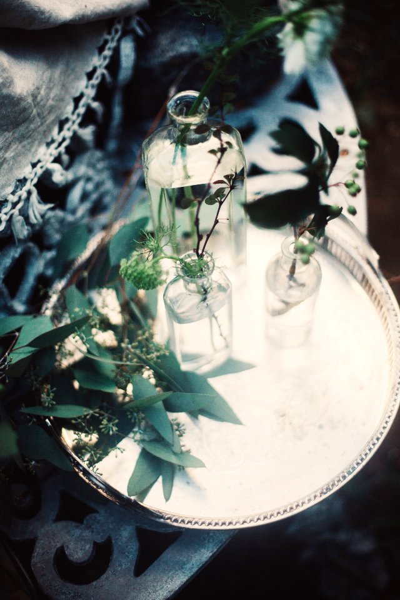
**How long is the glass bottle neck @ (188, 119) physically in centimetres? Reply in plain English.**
Roughly 4.4 cm.

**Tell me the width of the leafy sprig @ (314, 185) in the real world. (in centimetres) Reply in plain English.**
The leafy sprig @ (314, 185): about 7.7 cm.

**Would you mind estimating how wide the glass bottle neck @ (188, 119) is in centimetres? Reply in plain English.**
Just about 3.1 cm.

